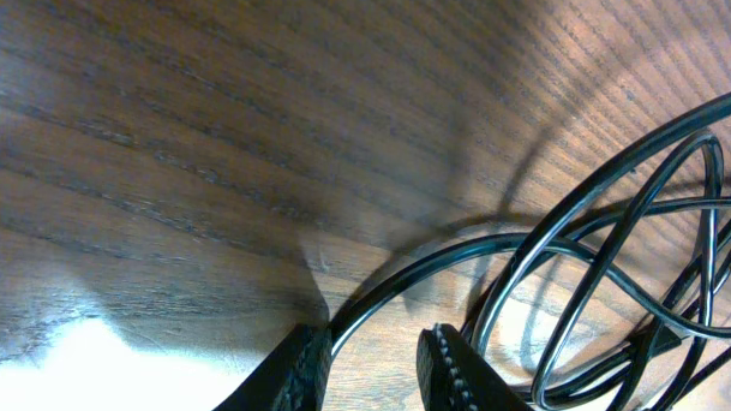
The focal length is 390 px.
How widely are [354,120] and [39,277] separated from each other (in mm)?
61

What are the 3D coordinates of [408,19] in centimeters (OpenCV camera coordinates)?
(0.8, -3.4, 7.2)

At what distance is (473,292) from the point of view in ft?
0.38

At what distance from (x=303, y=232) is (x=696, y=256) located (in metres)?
0.18

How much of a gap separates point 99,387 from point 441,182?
8.4 centimetres

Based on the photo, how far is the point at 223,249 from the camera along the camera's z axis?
0.08 m

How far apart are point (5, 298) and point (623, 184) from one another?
154 mm

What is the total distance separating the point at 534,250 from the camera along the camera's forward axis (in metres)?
0.10

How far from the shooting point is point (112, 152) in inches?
2.43

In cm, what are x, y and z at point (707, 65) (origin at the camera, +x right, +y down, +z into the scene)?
(10.2, -4.2, 11.3)

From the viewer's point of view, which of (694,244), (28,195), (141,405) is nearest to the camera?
(28,195)

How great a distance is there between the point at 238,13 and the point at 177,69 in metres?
0.01

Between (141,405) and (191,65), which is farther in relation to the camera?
(141,405)

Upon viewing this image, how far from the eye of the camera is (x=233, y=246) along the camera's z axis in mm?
77

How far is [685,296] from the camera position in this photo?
0.18 metres

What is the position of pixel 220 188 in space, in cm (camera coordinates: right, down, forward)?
(-2.6, -0.3, 7.1)

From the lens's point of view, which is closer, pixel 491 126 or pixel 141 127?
pixel 141 127

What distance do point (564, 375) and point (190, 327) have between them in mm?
154

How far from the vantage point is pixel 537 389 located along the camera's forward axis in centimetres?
13.1

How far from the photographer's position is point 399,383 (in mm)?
119

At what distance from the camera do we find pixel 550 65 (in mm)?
90

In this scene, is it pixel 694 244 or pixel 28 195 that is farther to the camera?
pixel 694 244

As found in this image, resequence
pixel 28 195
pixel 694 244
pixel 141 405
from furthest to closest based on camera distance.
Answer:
pixel 694 244, pixel 141 405, pixel 28 195
